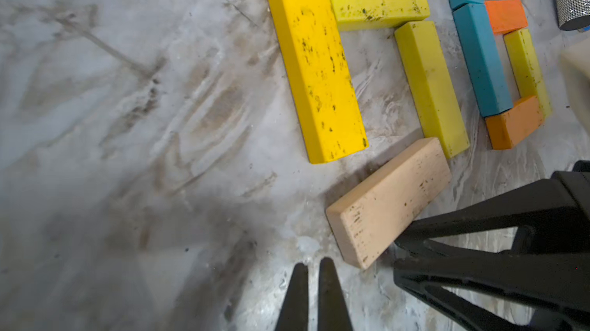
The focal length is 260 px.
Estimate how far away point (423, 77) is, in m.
0.173
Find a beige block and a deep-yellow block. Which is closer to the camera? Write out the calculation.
Beige block: at (369, 216), depth: about 12.9 cm
Deep-yellow block: at (439, 114), depth: about 17.3 cm
Compare the depths: 12.9 < 17.3
Closer: beige block
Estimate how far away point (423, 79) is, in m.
0.173
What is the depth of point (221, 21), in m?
0.119
